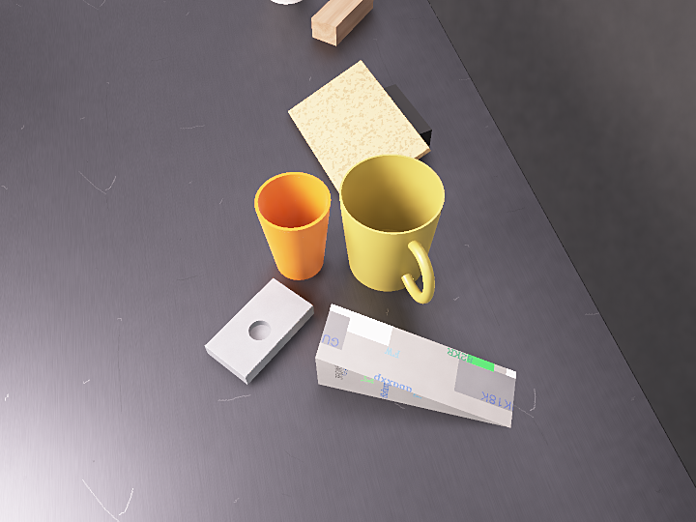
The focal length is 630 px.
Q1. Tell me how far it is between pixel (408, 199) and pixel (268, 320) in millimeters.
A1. 180

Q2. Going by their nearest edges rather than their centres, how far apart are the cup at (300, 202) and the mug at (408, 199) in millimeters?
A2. 8

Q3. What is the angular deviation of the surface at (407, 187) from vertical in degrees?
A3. 4

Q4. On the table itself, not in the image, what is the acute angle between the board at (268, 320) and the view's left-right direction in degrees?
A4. 52

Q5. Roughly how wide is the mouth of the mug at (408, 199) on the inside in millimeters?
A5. 89

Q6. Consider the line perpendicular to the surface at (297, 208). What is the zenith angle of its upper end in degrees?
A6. 84

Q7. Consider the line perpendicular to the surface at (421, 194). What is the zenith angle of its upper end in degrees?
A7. 86

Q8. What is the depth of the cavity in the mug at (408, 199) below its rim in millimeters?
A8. 102

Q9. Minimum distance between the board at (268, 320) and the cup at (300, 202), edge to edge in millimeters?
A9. 13

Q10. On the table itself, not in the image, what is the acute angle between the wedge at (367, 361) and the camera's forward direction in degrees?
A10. 76

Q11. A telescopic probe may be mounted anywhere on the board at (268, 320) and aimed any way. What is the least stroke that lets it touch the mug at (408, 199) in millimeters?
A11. 56

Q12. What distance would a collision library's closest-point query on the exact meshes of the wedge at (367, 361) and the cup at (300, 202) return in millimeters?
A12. 60

